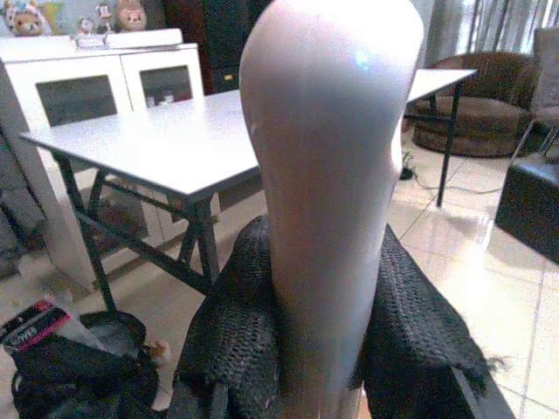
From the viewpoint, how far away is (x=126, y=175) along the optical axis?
1.832 feet

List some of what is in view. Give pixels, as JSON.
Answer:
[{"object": "broom handle", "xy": [327, 175]}]

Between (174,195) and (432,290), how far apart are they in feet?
1.473

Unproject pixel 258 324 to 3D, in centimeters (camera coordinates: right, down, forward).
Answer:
(-0.4, 2.0, 6.3)

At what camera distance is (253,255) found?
0.066 metres

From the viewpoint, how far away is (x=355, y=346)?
64 millimetres

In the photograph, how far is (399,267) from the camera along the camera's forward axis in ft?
0.231

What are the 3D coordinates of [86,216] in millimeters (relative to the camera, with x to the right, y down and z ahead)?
(-504, 15, 917)

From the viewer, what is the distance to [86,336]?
82.4 centimetres

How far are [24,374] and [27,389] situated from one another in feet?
0.118

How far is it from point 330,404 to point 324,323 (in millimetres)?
21

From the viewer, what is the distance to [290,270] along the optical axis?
60 mm

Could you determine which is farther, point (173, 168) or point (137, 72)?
point (137, 72)

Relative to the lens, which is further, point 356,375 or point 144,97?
point 144,97

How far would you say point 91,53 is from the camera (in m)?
1.173

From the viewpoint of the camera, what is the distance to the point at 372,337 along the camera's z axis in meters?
0.064

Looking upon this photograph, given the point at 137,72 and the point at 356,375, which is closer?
the point at 356,375
